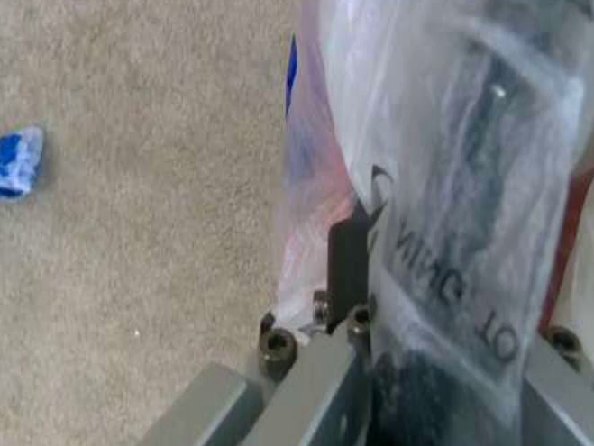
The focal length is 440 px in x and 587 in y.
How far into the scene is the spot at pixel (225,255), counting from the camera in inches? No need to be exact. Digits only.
16
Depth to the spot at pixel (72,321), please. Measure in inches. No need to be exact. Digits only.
16
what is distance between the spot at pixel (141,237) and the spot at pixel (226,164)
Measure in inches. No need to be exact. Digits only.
3
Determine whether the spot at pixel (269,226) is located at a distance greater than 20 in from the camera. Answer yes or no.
No.
